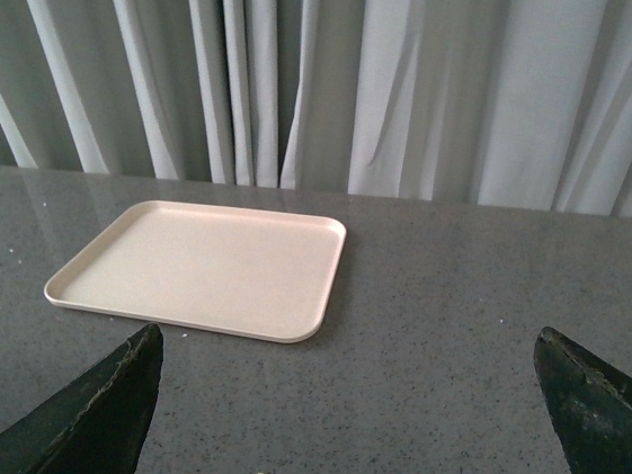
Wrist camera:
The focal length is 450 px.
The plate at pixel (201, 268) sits 522 mm from the camera.
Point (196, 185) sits 719 mm from the camera.
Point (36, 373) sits 393 mm from the camera.
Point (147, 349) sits 89 mm from the camera.
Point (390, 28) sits 524 mm from the camera.
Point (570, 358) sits 87 mm from the camera.
